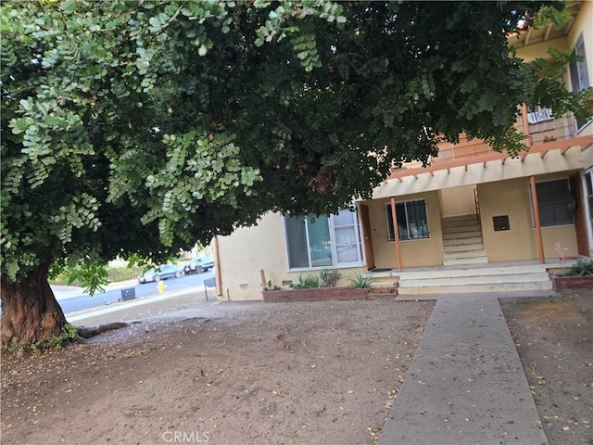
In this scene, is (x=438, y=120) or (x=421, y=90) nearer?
(x=421, y=90)

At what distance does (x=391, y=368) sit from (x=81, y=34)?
485 centimetres

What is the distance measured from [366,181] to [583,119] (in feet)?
8.34

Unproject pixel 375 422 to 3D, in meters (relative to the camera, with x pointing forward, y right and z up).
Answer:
(3.58, 0.73, -1.85)

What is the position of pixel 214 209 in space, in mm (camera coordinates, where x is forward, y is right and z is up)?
(5676, -1202, 183)

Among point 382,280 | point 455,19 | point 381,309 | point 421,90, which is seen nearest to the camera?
point 455,19

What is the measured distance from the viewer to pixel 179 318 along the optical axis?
10289mm

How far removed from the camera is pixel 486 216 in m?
11.7

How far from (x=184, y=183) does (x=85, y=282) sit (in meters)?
7.22

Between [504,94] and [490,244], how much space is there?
9230mm

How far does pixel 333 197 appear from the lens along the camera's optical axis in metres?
5.78

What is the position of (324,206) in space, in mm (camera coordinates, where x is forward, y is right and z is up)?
(6180, 451, 259)

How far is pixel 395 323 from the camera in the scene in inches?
288

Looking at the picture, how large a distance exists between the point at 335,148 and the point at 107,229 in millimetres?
3705

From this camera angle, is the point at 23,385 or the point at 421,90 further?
the point at 23,385

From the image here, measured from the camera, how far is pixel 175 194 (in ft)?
10.7

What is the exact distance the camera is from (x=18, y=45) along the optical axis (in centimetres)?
329

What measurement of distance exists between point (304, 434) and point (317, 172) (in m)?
2.90

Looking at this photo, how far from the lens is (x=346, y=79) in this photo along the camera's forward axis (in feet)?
12.8

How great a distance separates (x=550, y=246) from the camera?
1084cm

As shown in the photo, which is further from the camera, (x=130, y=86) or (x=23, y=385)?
(x=23, y=385)

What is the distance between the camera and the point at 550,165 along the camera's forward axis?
9.70 metres

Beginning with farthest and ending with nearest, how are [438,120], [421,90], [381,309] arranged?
[381,309] > [438,120] > [421,90]
